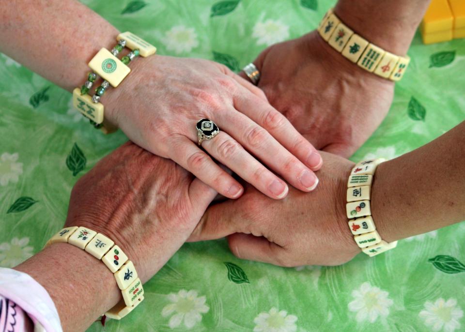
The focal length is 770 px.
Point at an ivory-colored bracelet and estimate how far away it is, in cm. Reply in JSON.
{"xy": [108, 75], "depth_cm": 58.0}
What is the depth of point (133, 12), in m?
0.707
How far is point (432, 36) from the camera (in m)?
0.665
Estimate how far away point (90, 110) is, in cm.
59.1
